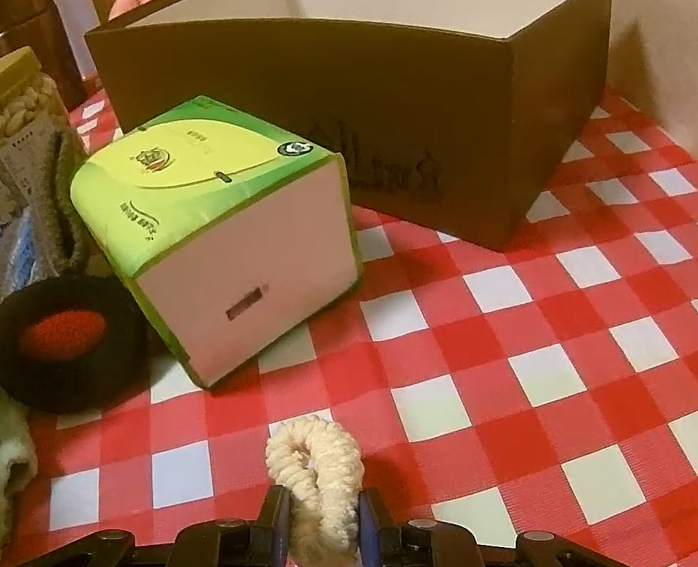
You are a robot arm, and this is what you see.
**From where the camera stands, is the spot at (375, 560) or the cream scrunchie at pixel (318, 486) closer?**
The spot at (375, 560).

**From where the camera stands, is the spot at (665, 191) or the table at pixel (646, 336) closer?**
The table at pixel (646, 336).

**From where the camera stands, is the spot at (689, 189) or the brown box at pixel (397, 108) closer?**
The brown box at pixel (397, 108).

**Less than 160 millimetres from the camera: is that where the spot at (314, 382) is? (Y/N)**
N

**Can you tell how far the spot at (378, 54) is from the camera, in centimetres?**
Somewhere near 23.8 centimetres.

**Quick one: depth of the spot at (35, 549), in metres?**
Around 0.186 metres.

